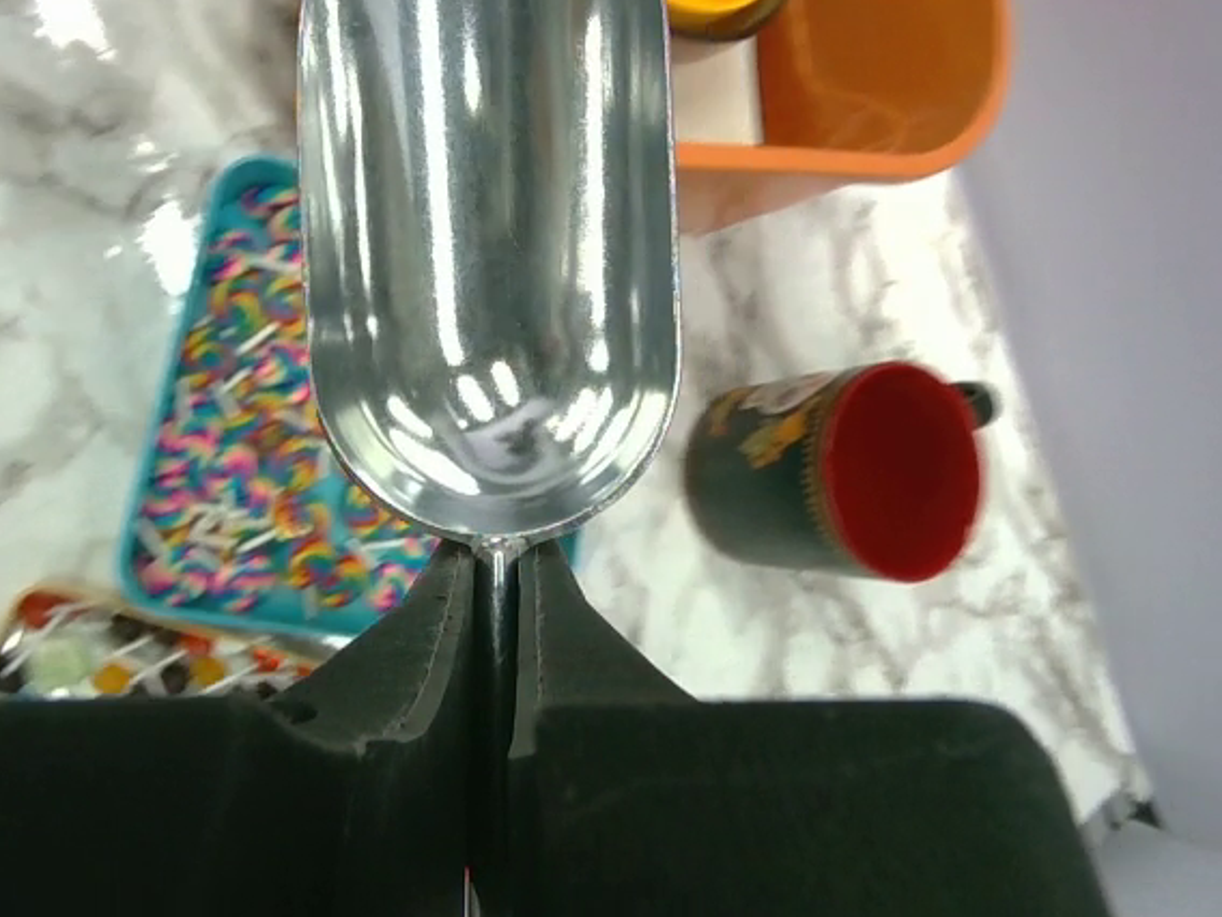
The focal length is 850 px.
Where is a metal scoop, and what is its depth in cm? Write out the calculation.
Pixel: (487, 132)
Edges: (314, 340), (679, 327)
Apparent span = √((679 - 314)² + (340 - 327)²) = 365 px
Actual span ≈ 5.5 cm
Distance from the camera = focal length · actual span / apparent span = 850 · 5.5 / 365 = 12.8 cm
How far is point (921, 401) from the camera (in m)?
0.410
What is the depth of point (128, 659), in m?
0.342
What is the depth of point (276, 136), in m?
0.391
